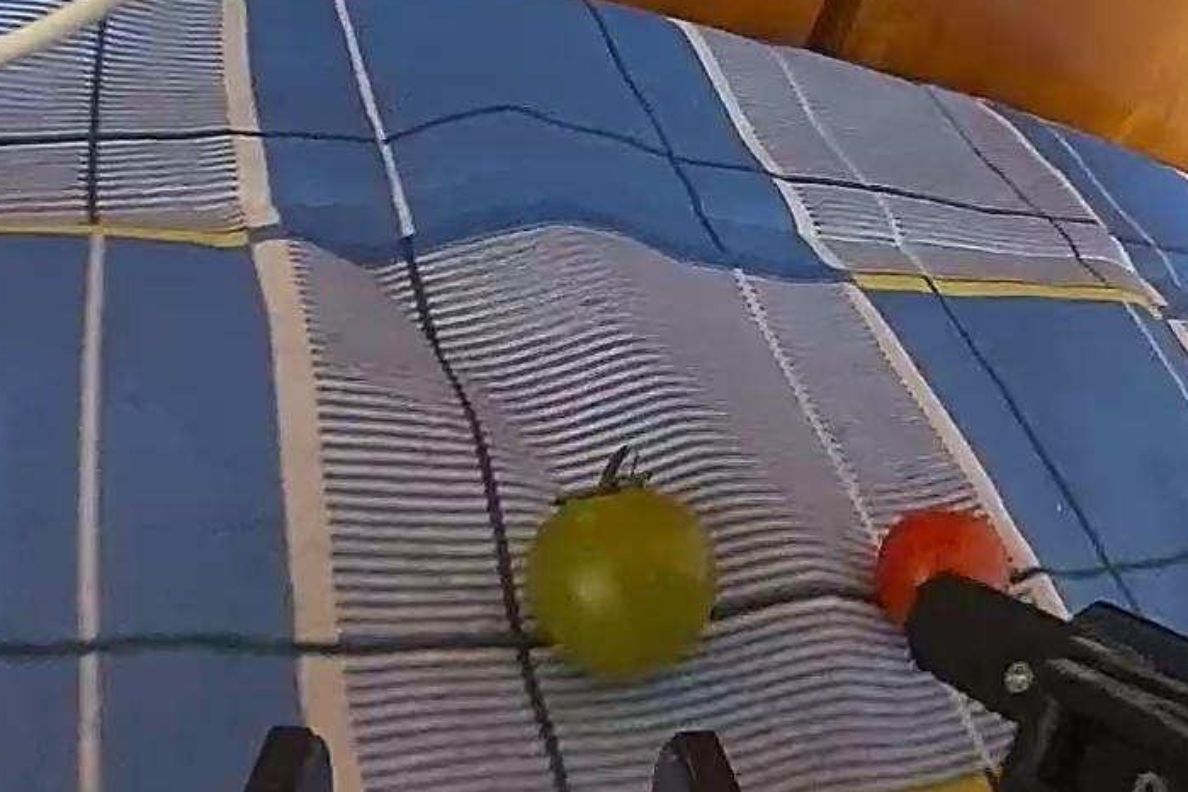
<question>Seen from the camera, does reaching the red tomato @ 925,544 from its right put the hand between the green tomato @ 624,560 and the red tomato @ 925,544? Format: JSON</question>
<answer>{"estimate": "no"}</answer>
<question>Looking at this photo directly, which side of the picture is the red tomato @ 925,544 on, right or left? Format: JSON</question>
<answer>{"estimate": "right"}</answer>
